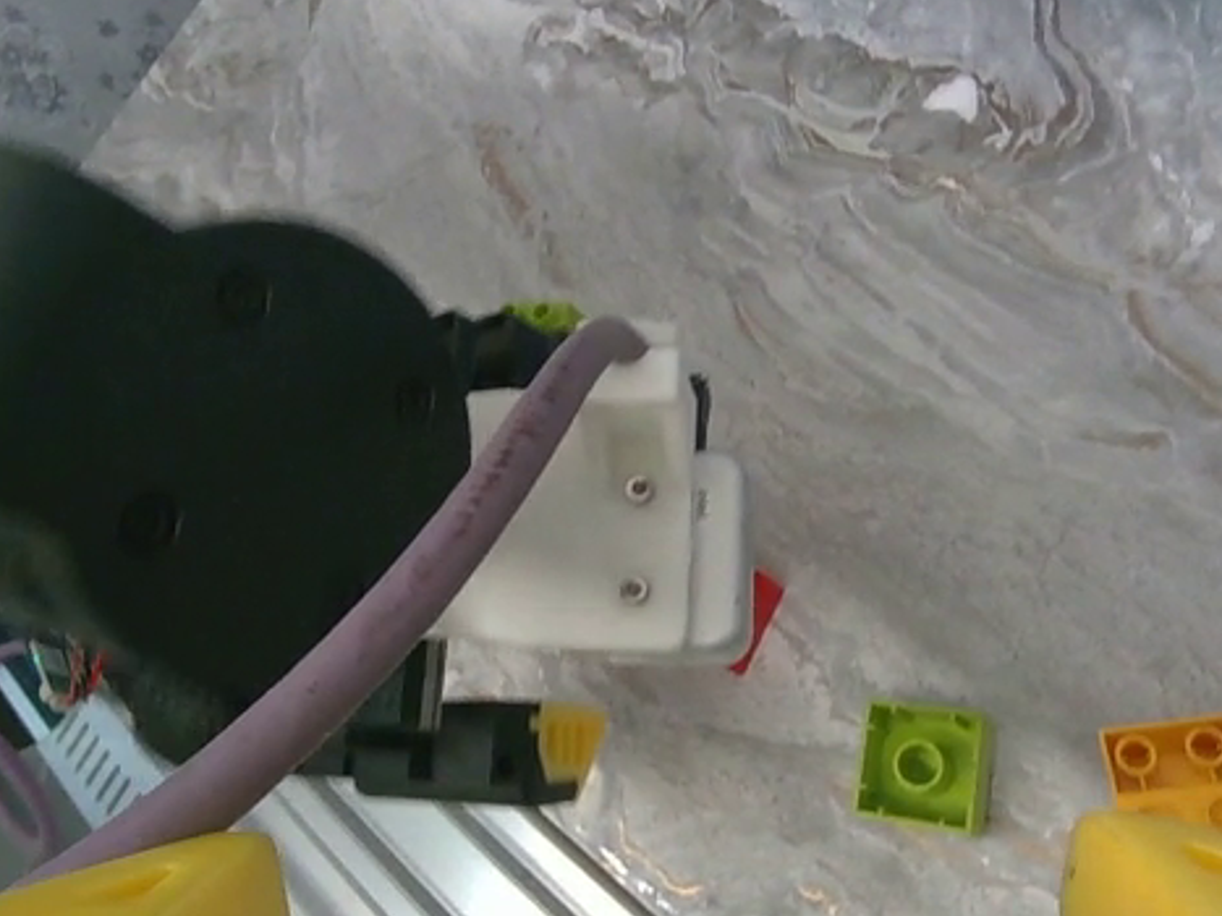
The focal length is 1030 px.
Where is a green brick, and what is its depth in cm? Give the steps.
Position in the image: (927, 757)
Opposite edges: (861, 758), (991, 775)
Size in pixels = √((991 - 861)² + (775 - 758)²) = 131 px
Actual size ≈ 3.4 cm
Depth = focal length · actual size / size in pixels = 1030 · 3.4 / 131 = 26.7 cm
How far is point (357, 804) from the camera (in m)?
0.373
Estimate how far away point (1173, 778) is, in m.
0.248
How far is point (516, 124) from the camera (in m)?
0.472
